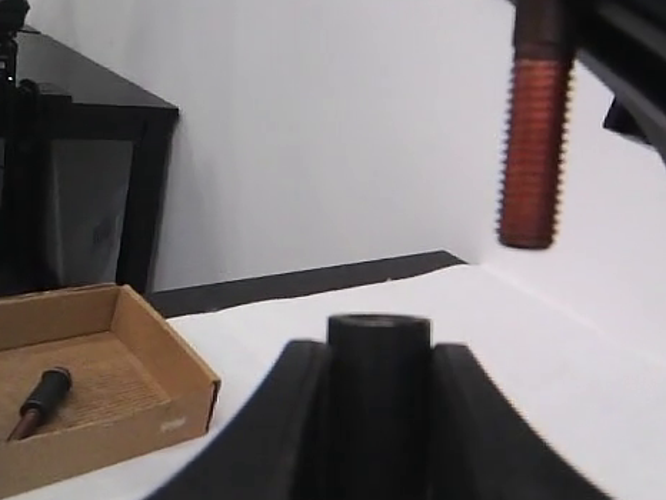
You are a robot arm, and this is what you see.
Query: Estimate the camera's range to the surface at (300, 423). Round it.
Result: The surface at (300, 423) sits about 9cm away.
Query: What's the range from the camera to the surface at (665, 47)? Round it.
Result: 9cm or so.
Query: If you measured straight from the surface at (300, 423) to the surface at (137, 462) with a ruler, what would you get? Round it.
Result: Around 40cm, point to point.
Query: Could you estimate how much farther the surface at (325, 246) is from the camera than the surface at (137, 462)? Round it.
Result: Roughly 68cm farther from the camera.
Query: How much distance separates the camera from the surface at (355, 65)? Round it.
Result: Around 104cm.
Query: depth from camera for the surface at (9, 192)
Round it.
Result: Depth: 222cm.
Query: Looking at this photo, what's the depth of the surface at (266, 265)? Round it.
Result: Depth: 127cm.
